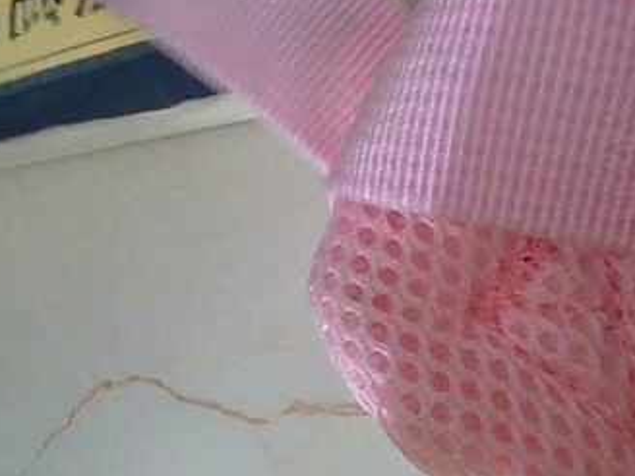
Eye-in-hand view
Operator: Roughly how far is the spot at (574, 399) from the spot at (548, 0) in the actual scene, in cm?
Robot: around 4.3 centimeters
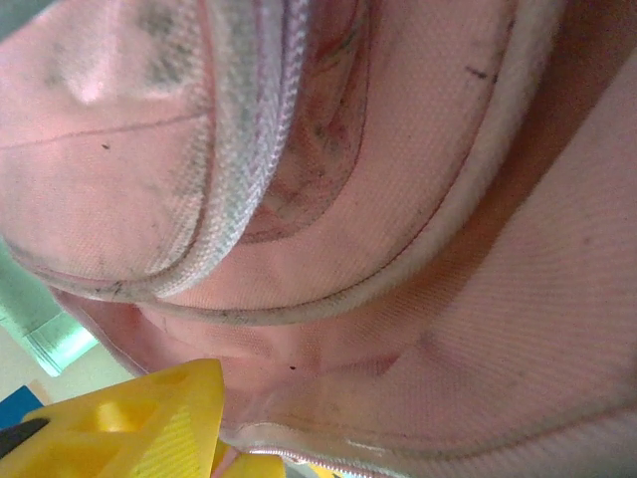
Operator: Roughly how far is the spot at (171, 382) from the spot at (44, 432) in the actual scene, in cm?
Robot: around 2.2 centimeters
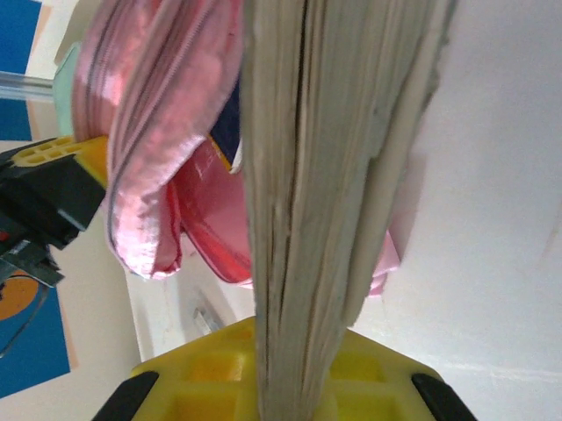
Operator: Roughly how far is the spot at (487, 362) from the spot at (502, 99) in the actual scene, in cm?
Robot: around 18.5 centimeters
